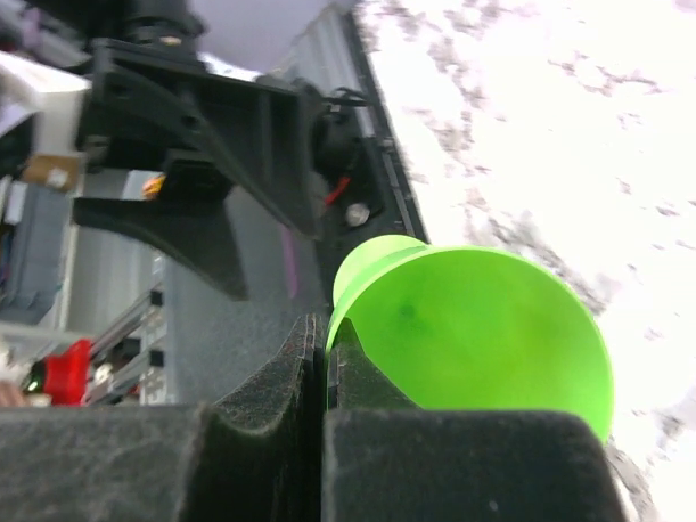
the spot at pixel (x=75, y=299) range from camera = 2113 mm
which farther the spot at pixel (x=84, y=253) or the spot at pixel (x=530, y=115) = the spot at pixel (x=84, y=253)
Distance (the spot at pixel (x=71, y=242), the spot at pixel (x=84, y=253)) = 273 mm
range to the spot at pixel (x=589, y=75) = 388 mm
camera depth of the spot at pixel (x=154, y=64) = 196 mm
